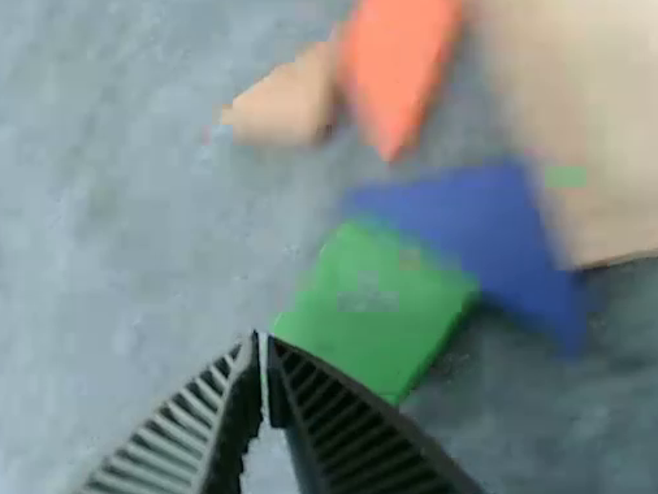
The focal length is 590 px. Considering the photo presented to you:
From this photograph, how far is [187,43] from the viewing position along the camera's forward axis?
179mm

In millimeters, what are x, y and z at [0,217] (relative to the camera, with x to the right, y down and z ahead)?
(-103, -9, 183)

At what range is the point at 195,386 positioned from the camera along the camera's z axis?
0.355 feet

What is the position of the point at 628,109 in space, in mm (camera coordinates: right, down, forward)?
(69, -32, 140)

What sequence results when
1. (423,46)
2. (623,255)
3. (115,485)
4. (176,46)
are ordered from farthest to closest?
(176,46), (423,46), (623,255), (115,485)

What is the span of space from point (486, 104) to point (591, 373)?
0.071 m

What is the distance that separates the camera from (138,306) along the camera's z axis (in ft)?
0.542

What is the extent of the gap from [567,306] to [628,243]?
2.0 centimetres

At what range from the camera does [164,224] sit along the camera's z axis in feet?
0.553

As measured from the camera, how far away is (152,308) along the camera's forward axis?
0.164m

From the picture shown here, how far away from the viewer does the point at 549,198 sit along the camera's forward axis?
0.140 meters

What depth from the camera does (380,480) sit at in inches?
3.42

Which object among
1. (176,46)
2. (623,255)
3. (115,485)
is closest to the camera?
(115,485)

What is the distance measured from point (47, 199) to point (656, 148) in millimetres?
167

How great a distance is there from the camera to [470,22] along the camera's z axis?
0.513ft

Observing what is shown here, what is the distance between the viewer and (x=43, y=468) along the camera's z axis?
0.529ft

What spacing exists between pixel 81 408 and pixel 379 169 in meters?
0.106

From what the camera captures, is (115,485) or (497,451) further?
(497,451)

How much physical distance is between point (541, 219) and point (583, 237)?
0.010 metres

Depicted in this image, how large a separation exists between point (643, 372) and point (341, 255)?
0.073m

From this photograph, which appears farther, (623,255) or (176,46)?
(176,46)

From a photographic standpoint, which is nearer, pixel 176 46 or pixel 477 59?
pixel 477 59

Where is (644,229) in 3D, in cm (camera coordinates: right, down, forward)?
(7.0, -0.4, 13.4)
